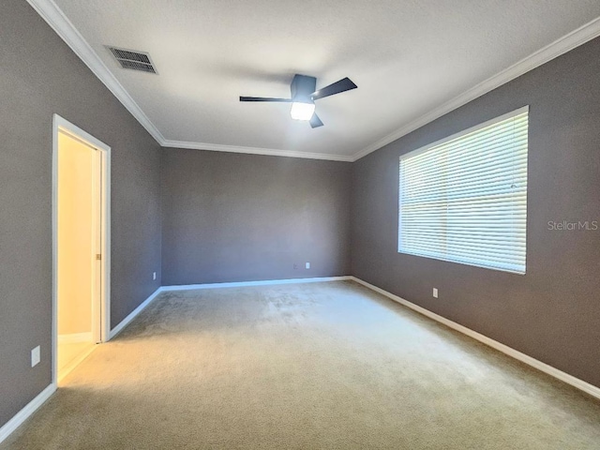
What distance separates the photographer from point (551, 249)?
2309 millimetres

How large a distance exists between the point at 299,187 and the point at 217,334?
138 inches

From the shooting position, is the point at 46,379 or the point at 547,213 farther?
the point at 547,213

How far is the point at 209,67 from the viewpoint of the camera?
8.59ft

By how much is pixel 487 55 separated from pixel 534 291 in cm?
217

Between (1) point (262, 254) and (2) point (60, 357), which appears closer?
(2) point (60, 357)

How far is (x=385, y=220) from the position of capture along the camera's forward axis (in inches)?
189

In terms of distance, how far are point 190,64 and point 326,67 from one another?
4.28ft

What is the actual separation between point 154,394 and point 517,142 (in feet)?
12.7

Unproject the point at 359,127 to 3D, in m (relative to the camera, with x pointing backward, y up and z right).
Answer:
(-4.20, 1.54, 0.94)

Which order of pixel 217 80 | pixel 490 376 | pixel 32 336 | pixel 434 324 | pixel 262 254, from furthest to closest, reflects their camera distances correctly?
pixel 262 254
pixel 434 324
pixel 217 80
pixel 490 376
pixel 32 336

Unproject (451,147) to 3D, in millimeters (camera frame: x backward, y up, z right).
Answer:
(-3404, 987, 1933)

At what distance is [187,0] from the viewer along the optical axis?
1.81 m

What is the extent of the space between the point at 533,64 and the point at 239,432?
3766 mm

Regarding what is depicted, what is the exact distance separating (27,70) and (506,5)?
323 centimetres

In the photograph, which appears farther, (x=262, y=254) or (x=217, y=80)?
(x=262, y=254)

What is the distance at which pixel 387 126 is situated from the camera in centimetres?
415

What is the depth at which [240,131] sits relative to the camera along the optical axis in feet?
14.6

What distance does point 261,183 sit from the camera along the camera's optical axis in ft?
18.2

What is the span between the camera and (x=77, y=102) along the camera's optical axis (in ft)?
7.52

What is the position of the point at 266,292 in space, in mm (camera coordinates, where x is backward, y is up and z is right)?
(-4906, -1250, -612)

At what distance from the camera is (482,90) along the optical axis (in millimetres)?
2902

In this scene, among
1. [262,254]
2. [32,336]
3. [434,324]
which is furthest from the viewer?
[262,254]
